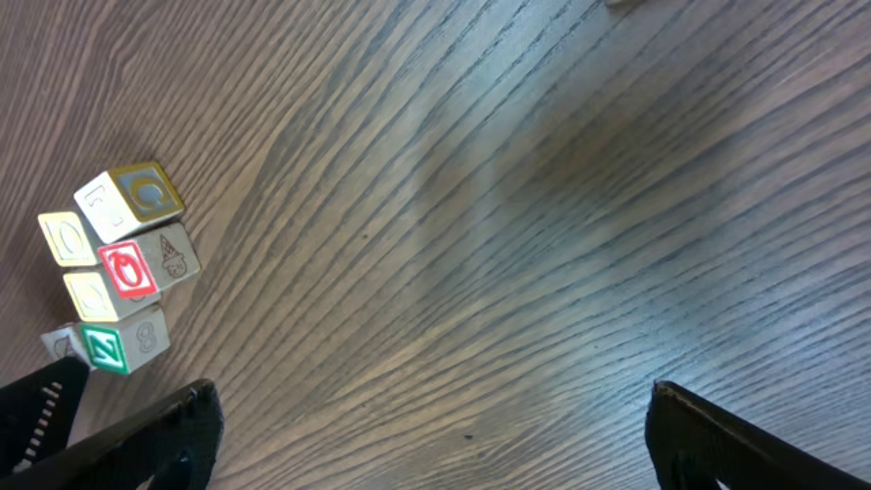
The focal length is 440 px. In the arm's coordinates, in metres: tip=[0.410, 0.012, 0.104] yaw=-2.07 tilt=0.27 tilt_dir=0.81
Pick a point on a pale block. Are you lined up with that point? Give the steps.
Pale block: pixel (125, 342)
Where the gripper would land: (498, 237)
Gap right in the image ≈ -0.206 m
Gap up in the image ≈ -0.076 m
Image right, in the arm's axes = (cos(yaw), sin(yaw)) = (cos(-2.07), sin(-2.07)) = (-0.479, -0.878)
Image up, in the arm's axes = (-sin(yaw), cos(yaw)) = (0.878, -0.479)
Move = gap right × image right + gap up × image up = -0.206 × (-0.479, -0.878) + (-0.076) × (0.878, -0.479) = (0.032, 0.217) m
Goal = tip + move = (0.410, 0.012) + (0.032, 0.217) = (0.442, 0.229) m
Length of the move = √(0.032² + 0.217²) = 0.219 m
Lined up (within 0.02 m)? 0.219 ≥ 0.02, so no
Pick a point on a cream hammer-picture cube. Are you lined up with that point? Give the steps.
Cream hammer-picture cube: pixel (150, 260)
Where the gripper would land: (498, 237)
Gap right in the image ≈ -0.172 m
Gap up in the image ≈ -0.021 m
Image right, in the arm's axes = (cos(yaw), sin(yaw)) = (cos(-2.07), sin(-2.07)) = (-0.479, -0.878)
Image up, in the arm's axes = (-sin(yaw), cos(yaw)) = (0.878, -0.479)
Move = gap right × image right + gap up × image up = -0.172 × (-0.479, -0.878) + (-0.021) × (0.878, -0.479) = (0.064, 0.161) m
Goal = tip + move = (0.410, 0.012) + (0.064, 0.161) = (0.474, 0.173) m
Length of the move = √(0.064² + 0.161²) = 0.173 m
Lined up (within 0.02 m)? 0.173 ≥ 0.02, so no
